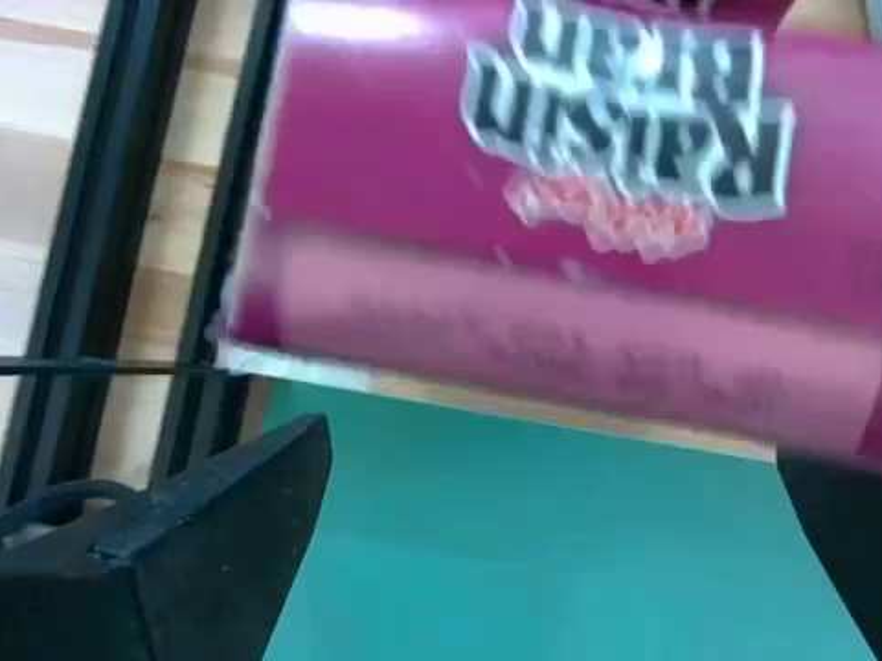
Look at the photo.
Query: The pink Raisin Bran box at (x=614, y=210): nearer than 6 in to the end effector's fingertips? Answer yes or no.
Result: yes
